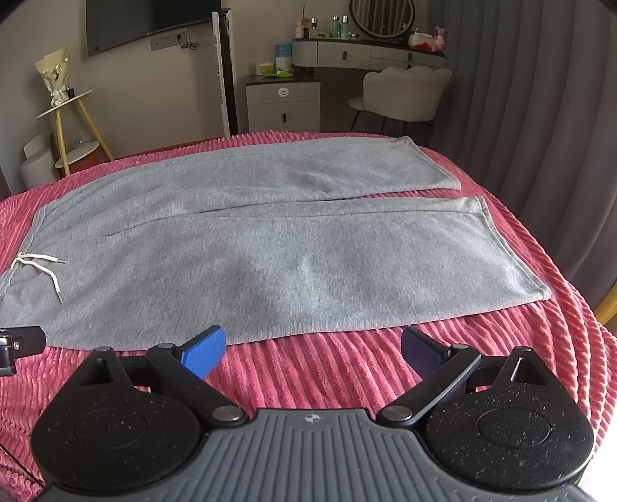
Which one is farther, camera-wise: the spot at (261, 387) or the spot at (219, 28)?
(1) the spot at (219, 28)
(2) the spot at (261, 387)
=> 1
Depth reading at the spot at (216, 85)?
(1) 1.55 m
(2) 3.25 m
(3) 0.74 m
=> 1
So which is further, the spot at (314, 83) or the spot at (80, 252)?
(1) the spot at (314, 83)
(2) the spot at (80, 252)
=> 1
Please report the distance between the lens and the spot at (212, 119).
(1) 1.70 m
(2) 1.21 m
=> 1
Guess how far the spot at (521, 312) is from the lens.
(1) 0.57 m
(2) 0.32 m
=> 2
